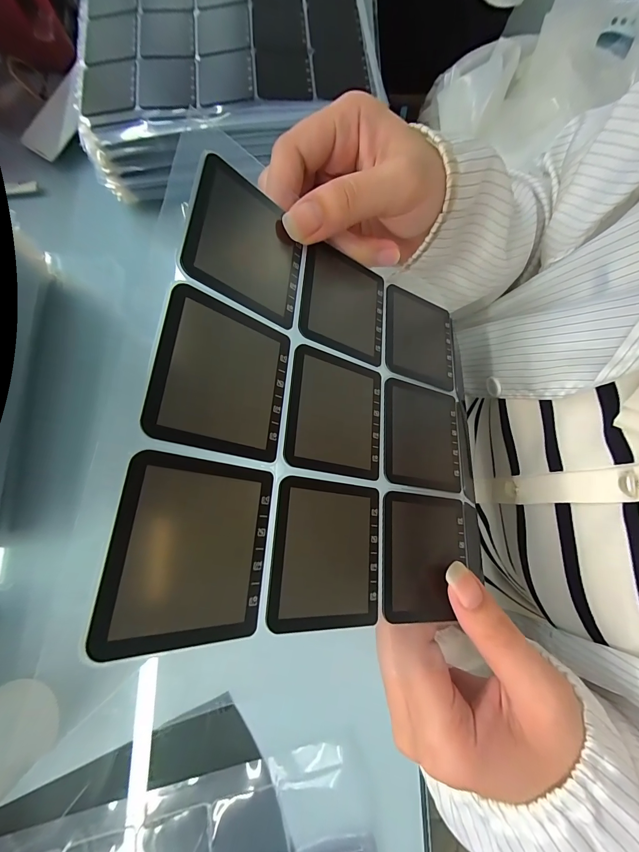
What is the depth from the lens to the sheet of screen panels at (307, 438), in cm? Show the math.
Edge pixels: (212, 151), (212, 643)
Actual span across the view ≈ 22.4 cm
Span in the image = 643 - 151 = 492 px
Focal length ≈ 330 px
Distance from the camera = focal length · actual span / span in the image = 330 · 22.4 / 492 = 15.0 cm
